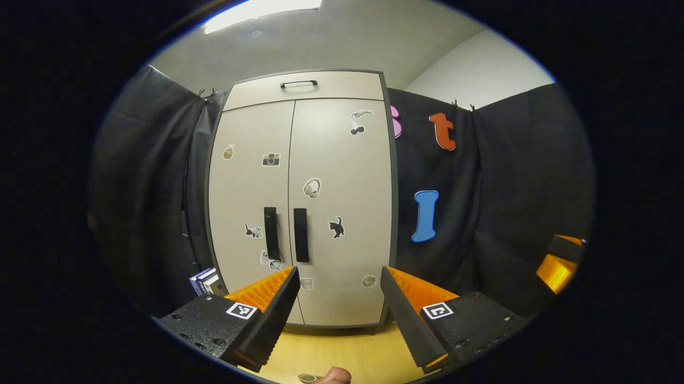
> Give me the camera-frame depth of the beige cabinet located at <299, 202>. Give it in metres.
I'd say 0.396 metres.
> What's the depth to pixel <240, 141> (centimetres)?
Pixel <240, 141> sits about 38.8 centimetres away.
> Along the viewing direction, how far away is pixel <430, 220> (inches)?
Somewhere near 32.3 inches.
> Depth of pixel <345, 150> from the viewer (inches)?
Maybe 15.9 inches.
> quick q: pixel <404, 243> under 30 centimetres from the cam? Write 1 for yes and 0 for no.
0
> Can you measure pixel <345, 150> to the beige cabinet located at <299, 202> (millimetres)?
Around 183 millimetres, point to point.
